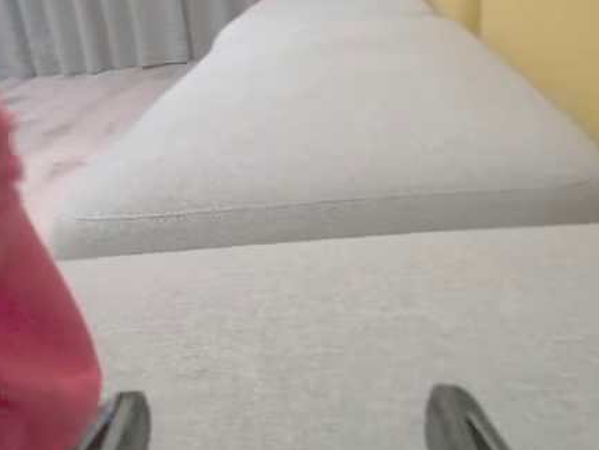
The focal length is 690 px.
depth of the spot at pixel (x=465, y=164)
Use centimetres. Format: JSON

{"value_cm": 65.5}

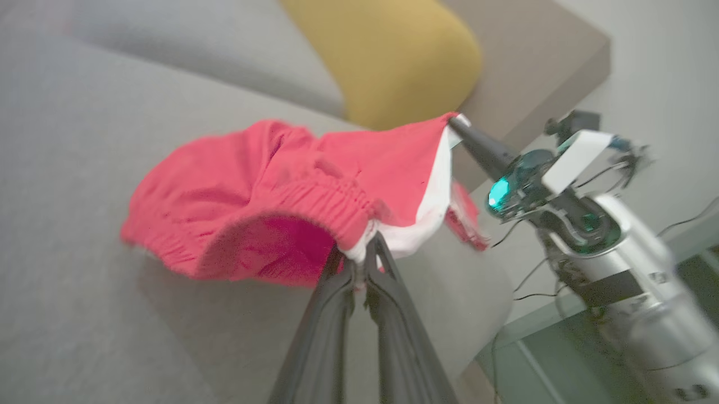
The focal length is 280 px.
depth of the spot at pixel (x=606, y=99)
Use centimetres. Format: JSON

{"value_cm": 82.3}

